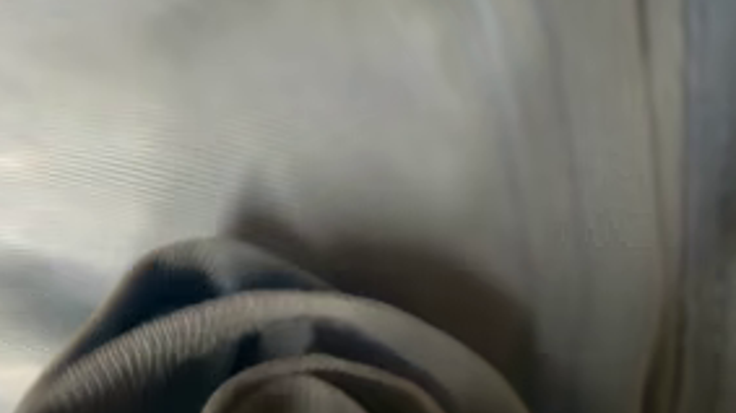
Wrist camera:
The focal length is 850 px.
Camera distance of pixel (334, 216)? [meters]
approx. 0.109 meters

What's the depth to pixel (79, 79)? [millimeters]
approx. 112 millimeters

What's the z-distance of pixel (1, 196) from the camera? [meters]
approx. 0.125 meters

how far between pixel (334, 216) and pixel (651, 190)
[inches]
approx. 1.5 inches

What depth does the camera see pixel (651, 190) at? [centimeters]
approx. 9.4 centimeters

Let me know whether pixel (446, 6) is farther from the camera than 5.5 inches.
no

